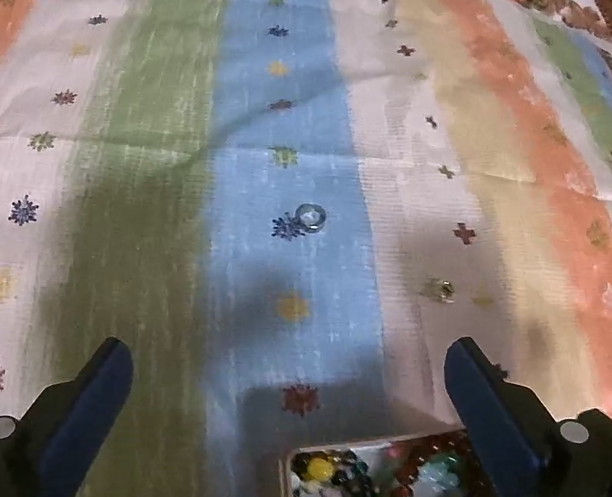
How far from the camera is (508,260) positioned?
1.061 feet

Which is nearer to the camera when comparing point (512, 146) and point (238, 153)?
point (238, 153)

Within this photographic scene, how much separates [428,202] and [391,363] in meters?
0.136

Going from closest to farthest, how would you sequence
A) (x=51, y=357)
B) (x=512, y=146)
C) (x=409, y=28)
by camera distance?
(x=51, y=357)
(x=512, y=146)
(x=409, y=28)

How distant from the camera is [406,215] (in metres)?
0.320

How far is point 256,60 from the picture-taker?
0.368 metres

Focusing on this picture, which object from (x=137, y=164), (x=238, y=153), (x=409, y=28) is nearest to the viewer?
(x=137, y=164)

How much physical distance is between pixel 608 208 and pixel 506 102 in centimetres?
17.5

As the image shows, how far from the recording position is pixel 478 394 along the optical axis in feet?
0.313

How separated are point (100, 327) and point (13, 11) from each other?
1.262 ft

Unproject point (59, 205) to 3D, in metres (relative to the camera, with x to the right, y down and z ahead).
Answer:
(-0.169, -0.028, 0.255)

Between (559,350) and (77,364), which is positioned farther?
(559,350)

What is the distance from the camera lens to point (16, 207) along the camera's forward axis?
0.803 ft

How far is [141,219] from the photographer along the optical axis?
26.9 cm

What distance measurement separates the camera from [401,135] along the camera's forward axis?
1.175 ft

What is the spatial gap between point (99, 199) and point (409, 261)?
22.3 cm

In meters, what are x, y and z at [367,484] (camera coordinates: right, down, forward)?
(0.037, 0.137, 0.218)

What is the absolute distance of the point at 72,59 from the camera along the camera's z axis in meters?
0.320

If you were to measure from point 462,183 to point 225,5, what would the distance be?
307 millimetres

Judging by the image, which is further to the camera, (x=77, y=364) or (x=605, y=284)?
(x=605, y=284)

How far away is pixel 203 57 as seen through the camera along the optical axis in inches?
13.96

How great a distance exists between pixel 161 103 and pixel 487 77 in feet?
1.242

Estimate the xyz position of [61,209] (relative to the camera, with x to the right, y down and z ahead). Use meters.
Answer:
(-0.166, -0.025, 0.254)
